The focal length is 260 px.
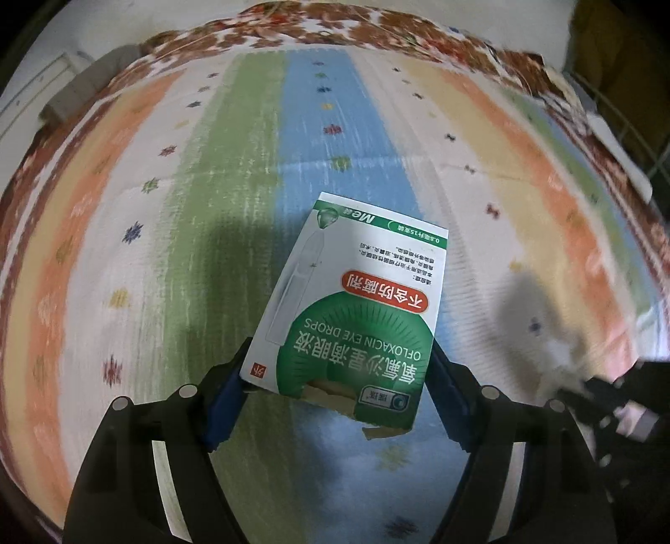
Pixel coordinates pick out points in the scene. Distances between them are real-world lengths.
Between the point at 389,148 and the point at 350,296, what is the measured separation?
0.658ft

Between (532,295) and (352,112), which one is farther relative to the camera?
(352,112)

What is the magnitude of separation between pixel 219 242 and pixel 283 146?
121 mm

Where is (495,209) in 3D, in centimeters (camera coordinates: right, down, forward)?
(15.9, -6.8, 22.0)

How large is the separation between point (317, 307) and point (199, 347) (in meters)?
0.10

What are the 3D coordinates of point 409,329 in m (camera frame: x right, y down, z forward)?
(0.029, 0.022, 0.100)

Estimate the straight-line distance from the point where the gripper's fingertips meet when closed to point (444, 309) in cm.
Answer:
8.6

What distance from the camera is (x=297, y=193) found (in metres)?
0.20

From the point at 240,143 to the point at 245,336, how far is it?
19.6cm

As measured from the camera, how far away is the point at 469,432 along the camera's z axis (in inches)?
2.42

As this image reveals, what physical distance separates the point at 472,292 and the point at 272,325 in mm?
151

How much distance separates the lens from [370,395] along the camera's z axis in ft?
0.29

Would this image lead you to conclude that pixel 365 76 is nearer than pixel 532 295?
No

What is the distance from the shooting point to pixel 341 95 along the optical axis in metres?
0.29

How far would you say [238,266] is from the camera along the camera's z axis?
17.1 cm

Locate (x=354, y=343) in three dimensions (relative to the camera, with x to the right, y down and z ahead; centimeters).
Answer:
(0.6, 2.5, 9.6)

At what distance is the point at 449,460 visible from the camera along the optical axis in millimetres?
125

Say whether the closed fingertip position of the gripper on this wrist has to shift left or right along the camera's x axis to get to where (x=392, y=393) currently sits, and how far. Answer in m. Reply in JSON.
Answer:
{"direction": "right", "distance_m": 0.021}

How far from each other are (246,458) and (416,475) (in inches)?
4.14

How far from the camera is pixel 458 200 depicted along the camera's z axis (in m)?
0.22

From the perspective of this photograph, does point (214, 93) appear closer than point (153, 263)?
No

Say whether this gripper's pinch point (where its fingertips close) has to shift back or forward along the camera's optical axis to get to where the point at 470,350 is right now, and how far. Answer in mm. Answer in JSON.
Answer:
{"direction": "forward", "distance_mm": 28}

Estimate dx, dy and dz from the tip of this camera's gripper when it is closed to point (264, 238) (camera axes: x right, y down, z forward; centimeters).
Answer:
(-5.4, -6.3, 5.2)

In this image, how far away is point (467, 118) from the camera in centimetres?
30.4

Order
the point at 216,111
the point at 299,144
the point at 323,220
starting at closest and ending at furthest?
the point at 323,220 < the point at 299,144 < the point at 216,111

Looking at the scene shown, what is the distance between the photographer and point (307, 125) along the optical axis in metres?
0.25

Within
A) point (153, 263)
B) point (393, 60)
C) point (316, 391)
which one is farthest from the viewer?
point (393, 60)
